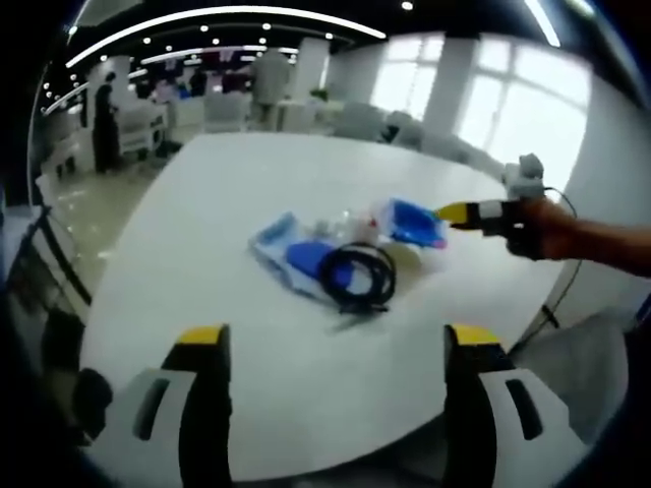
From the camera's point of view, is the spot at [465, 119] more than 16 feet away? No.
Who is nearer to the camera, the spot at [408, 93] or the spot at [421, 363]? The spot at [421, 363].
The spot at [200, 134] vs the spot at [173, 131], which is nearer the lens? The spot at [200, 134].
checking depth order, the spot at [320, 90] or the spot at [343, 110] nearer the camera? The spot at [343, 110].
Roughly how far is the spot at [465, 119] from the spot at [173, 131] in the actual scene? (in feet) Around 14.8 feet.
